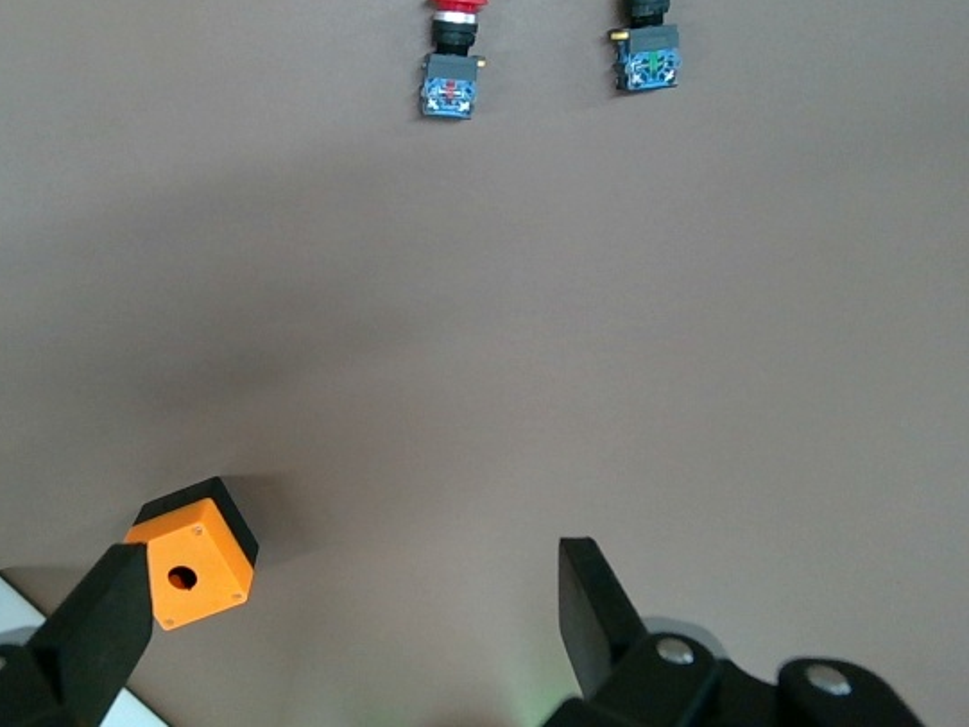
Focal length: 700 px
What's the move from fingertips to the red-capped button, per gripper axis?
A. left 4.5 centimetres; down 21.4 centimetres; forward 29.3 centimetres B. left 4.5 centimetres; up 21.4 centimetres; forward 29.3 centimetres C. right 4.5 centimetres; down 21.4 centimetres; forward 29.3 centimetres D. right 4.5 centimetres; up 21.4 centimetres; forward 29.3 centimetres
D. right 4.5 centimetres; up 21.4 centimetres; forward 29.3 centimetres
